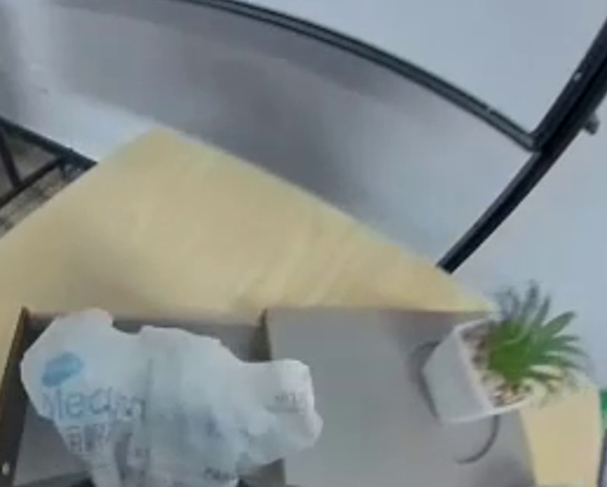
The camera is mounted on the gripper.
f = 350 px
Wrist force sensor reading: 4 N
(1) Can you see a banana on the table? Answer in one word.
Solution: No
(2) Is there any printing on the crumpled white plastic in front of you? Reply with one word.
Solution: Yes
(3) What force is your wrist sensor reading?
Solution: My wrist force sensor reads 4 N.
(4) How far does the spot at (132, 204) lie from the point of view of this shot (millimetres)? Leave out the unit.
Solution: 317
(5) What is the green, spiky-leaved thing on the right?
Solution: It is a small potted plant.
